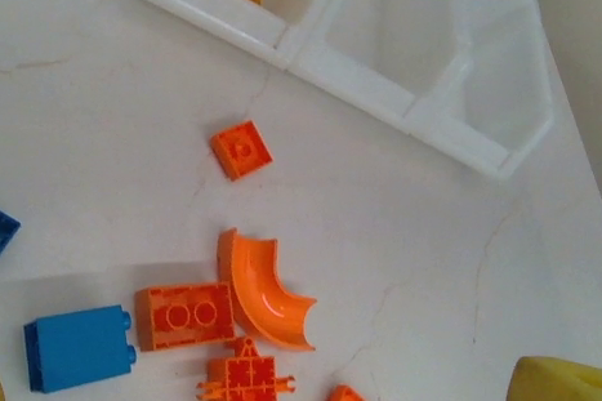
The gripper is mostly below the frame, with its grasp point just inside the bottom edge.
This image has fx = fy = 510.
the blue bricks offset left or right of the gripper: Left by 0.075 m.
end effector approach distance the blue bricks: 0.101 m.
